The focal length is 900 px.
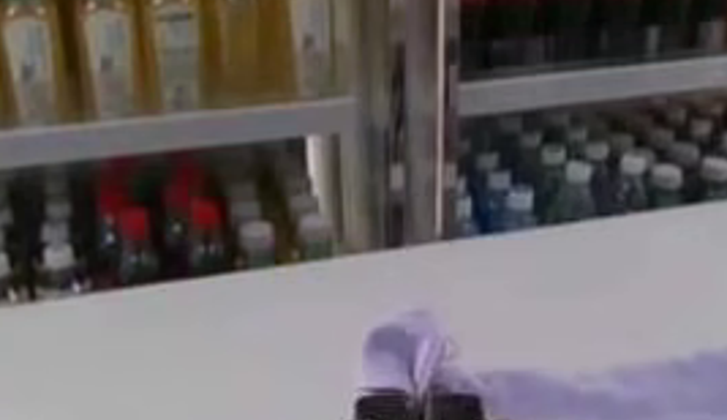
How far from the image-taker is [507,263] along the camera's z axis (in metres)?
0.481

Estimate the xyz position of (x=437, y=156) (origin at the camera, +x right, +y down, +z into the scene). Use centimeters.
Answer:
(7.7, -5.6, 94.2)

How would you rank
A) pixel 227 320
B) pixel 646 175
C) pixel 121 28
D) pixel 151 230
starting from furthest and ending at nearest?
pixel 646 175, pixel 151 230, pixel 121 28, pixel 227 320

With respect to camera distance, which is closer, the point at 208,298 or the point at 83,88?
the point at 208,298

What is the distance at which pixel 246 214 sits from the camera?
108.1 centimetres

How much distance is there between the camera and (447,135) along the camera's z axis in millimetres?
942

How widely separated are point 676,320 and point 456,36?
0.534 metres

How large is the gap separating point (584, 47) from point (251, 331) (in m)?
0.789

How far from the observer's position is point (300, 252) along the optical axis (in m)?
1.065

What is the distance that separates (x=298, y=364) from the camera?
1.298 ft

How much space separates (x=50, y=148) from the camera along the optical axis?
2.992ft

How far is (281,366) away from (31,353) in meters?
0.113

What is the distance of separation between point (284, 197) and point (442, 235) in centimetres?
24.6

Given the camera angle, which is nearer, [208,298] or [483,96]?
[208,298]

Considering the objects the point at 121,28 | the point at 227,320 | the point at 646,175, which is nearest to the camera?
the point at 227,320

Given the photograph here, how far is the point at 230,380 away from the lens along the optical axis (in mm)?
385

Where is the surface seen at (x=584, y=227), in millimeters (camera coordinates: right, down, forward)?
(127, 10, 519)

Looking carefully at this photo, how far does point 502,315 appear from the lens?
434mm

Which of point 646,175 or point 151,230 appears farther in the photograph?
point 646,175

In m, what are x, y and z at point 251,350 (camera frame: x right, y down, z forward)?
(-0.050, 0.062, 0.405)

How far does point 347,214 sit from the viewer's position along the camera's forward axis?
43.12 inches

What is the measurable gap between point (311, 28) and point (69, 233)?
1.187 feet

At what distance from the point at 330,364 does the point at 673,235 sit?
22.9cm
